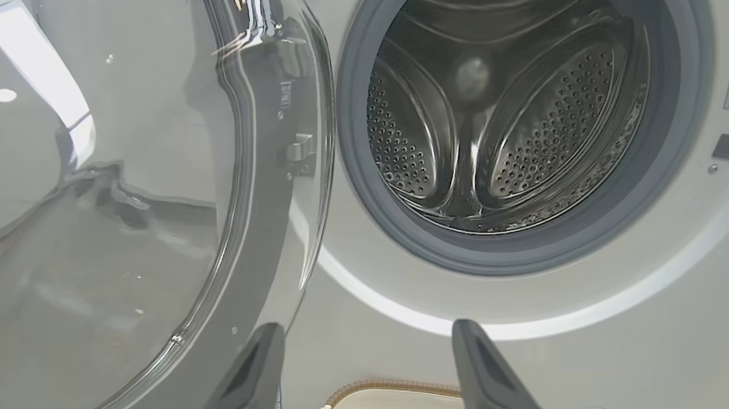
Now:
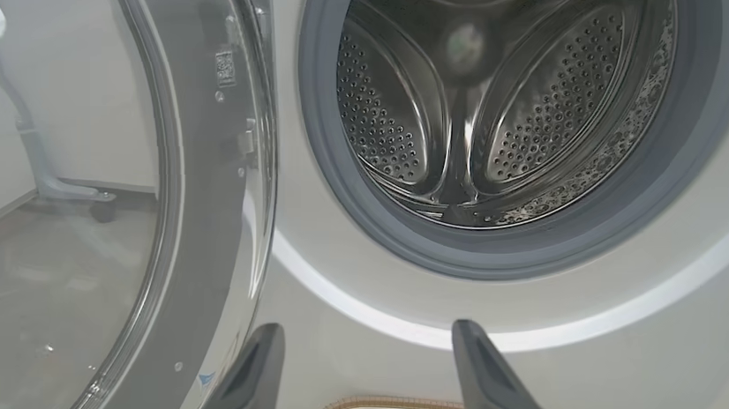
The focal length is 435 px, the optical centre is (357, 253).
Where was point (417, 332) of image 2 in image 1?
[427, 321]
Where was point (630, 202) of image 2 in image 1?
[610, 209]
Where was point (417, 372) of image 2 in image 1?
[425, 357]
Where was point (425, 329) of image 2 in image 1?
[434, 319]
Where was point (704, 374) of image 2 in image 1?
[680, 365]
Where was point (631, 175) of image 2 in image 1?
[611, 187]
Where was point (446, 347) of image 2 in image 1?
[452, 335]
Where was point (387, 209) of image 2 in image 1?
[404, 211]
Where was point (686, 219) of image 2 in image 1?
[658, 225]
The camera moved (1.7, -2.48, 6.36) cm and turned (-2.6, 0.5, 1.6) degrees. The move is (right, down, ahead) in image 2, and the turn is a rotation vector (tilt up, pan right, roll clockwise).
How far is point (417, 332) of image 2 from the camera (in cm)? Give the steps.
Match in image 1: (427, 321)
Lens distortion: small
Without the rotation = (427, 321) rotated by (2.6, -0.5, -1.6) degrees = (424, 299)
Shift in y = 299 − 332 = -33 px
Pixels from centre = 299 − 253 = 46 px
Depth = (focal length × move down − pixels from centre × move ahead) / shift = (435 × (-2.48) − 46 × 6.36) / (-33) = (-1078.8 − 292.56) / (-33) = -1371.36 / (-33) = 41.6 cm
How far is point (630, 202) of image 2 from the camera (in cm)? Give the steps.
Match in image 1: (610, 209)
Lens distortion: small
Without the rotation = (610, 209) rotated by (2.6, -0.5, -1.6) degrees = (605, 182)
Shift in x = 605 − 630 = -25 px
Pixels from centre = 605 − 357 = 248 px
Depth = (focal length × move right − pixels from centre × move ahead) / shift = (435 × 1.7 − 248 × 6.36) / (-25) = (739.5 − 1577.28) / (-25) = -837.78 / (-25) = 33.5 cm
